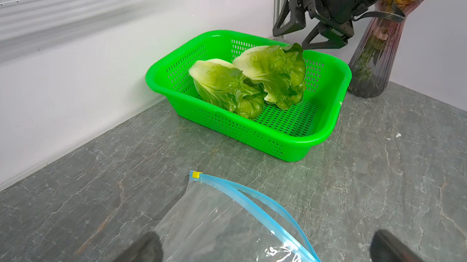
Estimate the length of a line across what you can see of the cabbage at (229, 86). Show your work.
True size ≈ 16.3 cm
Opposite edges: (189, 69), (264, 102)
Size in the image = √((264 - 189)² + (102 - 69)²) = 82 px
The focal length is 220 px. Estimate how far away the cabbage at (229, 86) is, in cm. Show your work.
Distance from the camera = focal length × true size / size in the image = 220 × 16.3 / 82 = 43.7 cm
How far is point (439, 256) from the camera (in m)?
0.297
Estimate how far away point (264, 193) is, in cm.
36.1
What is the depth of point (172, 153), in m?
0.416
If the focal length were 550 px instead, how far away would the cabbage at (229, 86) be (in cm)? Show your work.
Distance from the camera = focal length × true size / size in the image = 550 × 16.3 / 82 = 109.3 cm
